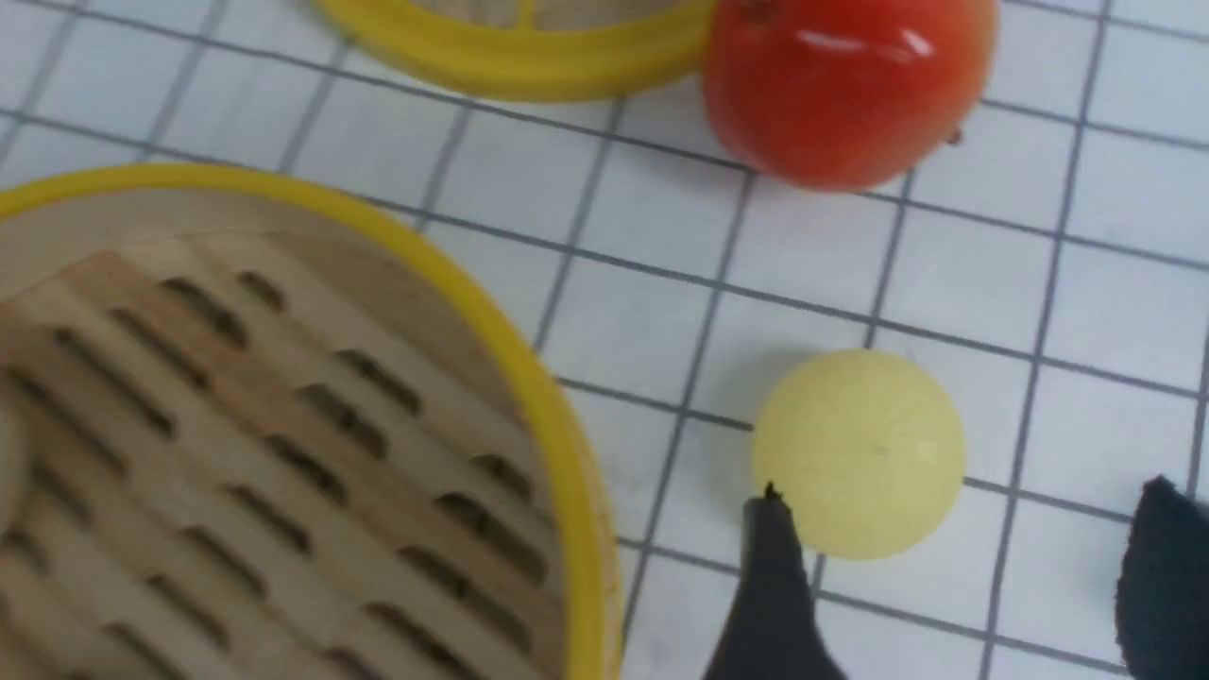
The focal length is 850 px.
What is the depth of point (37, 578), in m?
0.223
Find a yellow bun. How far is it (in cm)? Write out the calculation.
Location: (858, 445)
Endpoints: (793, 373), (930, 532)
Size in the image = sqrt((930 - 793)^2 + (532 - 373)^2) = 210 px
Physical size ≈ 5.1 cm
Depth = focal length * physical size / size in the image = 850 * 5.1 / 210 = 20.6 cm
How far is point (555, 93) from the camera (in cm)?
27.0
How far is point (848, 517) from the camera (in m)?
0.208
